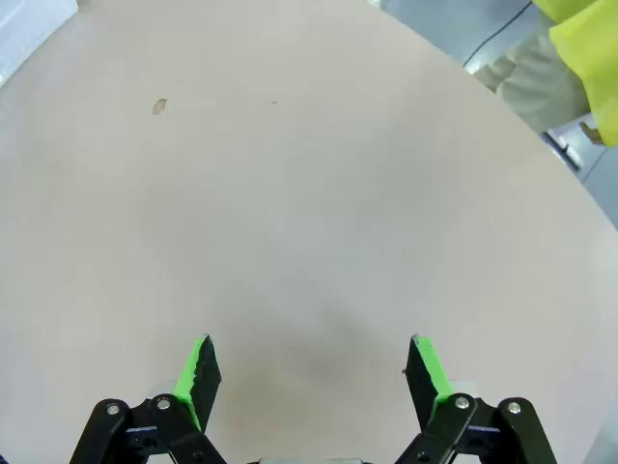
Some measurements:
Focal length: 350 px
straight-line distance the small dark fleck at pixel (159, 105) to the spot at pixel (79, 396) (centimetres) = 24.1
distance camera to the small dark fleck at pixel (159, 105) (centimetres) = 25.6
the spot at pixel (540, 293) ↔ the spot at pixel (72, 198) distance (centimetres) = 41.9
the spot at pixel (126, 201) camera distance (centimetres) = 24.0
distance camera to the spot at pixel (72, 198) (centimetres) = 23.3
Euclidean distance the spot at pixel (126, 201) to the spot at pixel (564, 195) (centimetres) = 42.1
distant one of the spot at pixel (273, 278), the spot at pixel (564, 195) = spot at pixel (564, 195)
